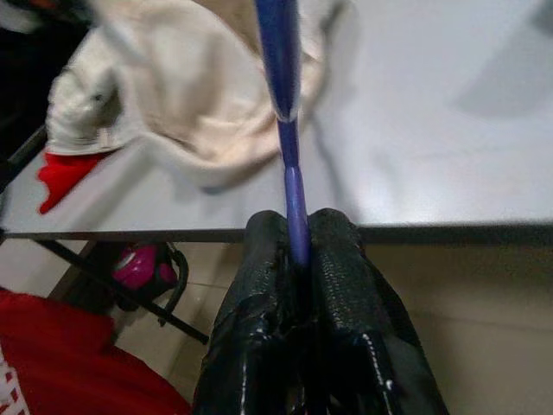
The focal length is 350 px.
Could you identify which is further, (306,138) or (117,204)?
(117,204)

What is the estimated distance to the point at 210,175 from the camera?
0.244 m

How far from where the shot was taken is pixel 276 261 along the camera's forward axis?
0.071 metres

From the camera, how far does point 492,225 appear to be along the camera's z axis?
14.3 centimetres

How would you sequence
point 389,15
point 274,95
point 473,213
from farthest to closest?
point 389,15 > point 473,213 > point 274,95

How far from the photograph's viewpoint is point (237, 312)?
0.200 ft

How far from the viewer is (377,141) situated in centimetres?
20.9

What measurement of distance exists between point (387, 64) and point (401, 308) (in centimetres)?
23.4

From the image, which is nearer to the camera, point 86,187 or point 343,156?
point 343,156

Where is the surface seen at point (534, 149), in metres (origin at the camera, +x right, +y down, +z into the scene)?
(0.113, -0.024, 0.152)

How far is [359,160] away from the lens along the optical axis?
207mm

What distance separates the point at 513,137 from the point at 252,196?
0.480 feet

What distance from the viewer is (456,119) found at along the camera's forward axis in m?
0.187

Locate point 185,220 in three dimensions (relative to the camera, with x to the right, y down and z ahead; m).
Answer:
(-0.070, 0.012, 0.262)

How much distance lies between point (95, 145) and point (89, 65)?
0.104 m

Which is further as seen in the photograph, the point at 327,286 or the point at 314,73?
the point at 314,73

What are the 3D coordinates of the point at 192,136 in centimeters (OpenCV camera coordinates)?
(-6.6, -5.2, 26.5)

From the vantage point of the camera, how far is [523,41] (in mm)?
196

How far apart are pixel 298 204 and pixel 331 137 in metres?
0.156

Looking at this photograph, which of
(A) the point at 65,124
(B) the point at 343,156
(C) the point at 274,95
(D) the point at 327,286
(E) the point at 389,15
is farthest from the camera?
(A) the point at 65,124

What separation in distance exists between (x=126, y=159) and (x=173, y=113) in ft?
0.694

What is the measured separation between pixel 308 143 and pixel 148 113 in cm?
11.4

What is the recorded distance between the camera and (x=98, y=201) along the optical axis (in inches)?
15.85
